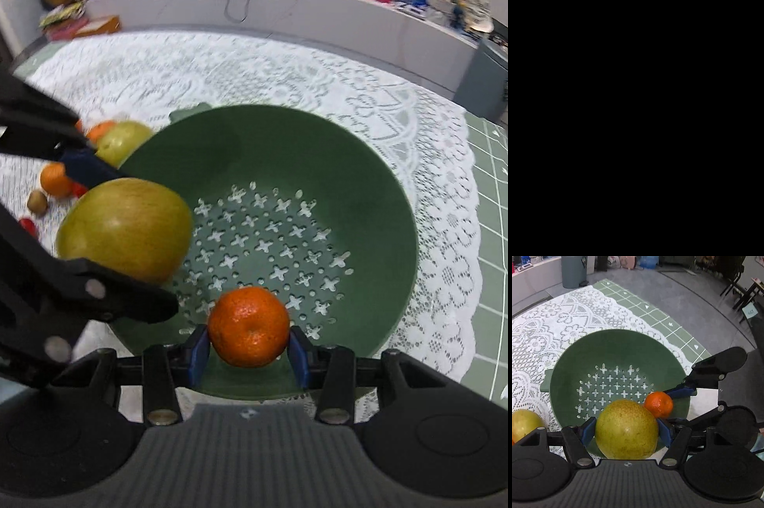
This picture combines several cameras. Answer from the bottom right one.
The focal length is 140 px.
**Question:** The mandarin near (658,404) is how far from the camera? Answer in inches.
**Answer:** about 7.5 inches

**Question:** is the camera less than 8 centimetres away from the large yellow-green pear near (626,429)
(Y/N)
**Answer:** N

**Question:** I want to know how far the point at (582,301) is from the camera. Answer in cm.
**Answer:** about 37.2 centimetres

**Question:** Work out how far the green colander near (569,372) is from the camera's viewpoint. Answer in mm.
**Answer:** about 206 millimetres

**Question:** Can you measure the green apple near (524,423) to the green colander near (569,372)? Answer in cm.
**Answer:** about 10.6 centimetres

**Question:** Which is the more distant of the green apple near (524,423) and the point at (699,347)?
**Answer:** the point at (699,347)

